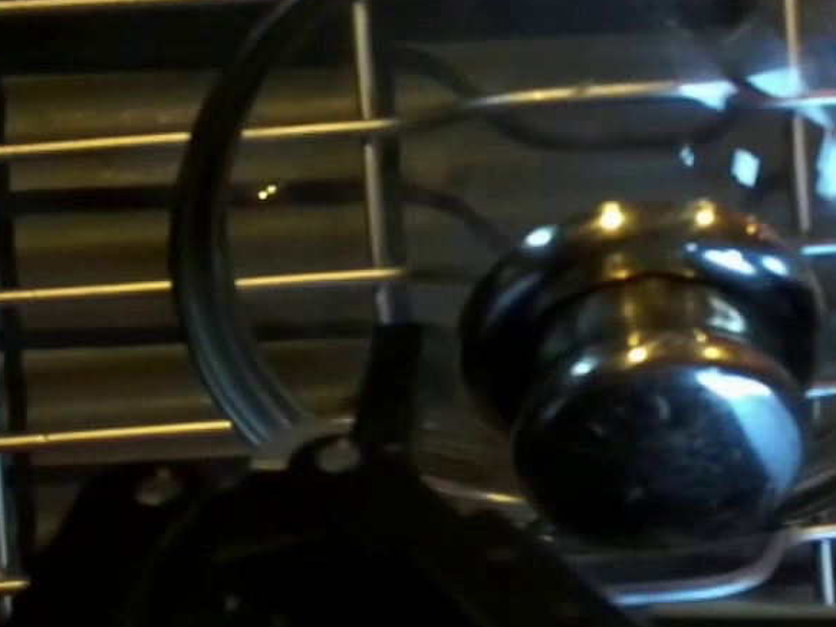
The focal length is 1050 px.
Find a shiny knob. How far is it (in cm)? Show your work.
Position in the image: (639, 324)
Endpoints: (638, 205), (644, 543)
Apparent size = sqrt((644 - 638)^2 + (543 - 205)^2) = 338 px
Actual size ≈ 5.1 cm
Depth = focal length * actual size / apparent size = 1050 * 5.1 / 338 = 15.8 cm
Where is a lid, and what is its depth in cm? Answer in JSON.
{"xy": [677, 159], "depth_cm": 23.6}
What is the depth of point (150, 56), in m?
0.24
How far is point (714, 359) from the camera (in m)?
0.15
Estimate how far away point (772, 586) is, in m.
0.23
